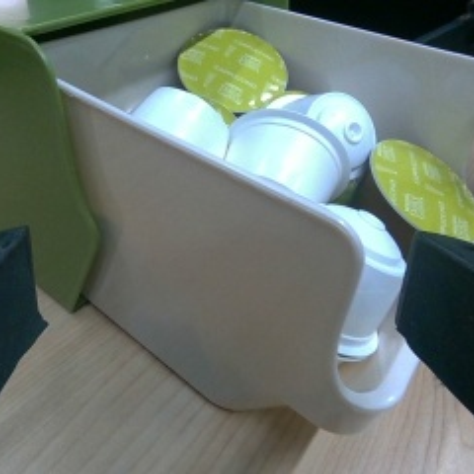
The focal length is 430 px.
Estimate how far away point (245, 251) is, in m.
0.111
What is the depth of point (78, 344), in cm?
19.6
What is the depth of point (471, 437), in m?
0.168
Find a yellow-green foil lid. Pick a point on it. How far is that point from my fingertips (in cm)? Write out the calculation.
Where the fingertips would meet: at (216, 261), depth ~ 11.2 cm
Yellow-green foil lid: at (232, 66), depth ~ 20.3 cm
Ahead = object depth - fingertip depth = 20.3 - 11.2 = 9.1 cm
Right of the fingertips ~ 1.6 cm
Down from the fingertips ~ -8.8 cm
Distance = sqrt(ahead**2 + right**2 + down**2) = sqrt(9.1**2 + 1.6**2 + (-8.8)**2) = 12.8 cm
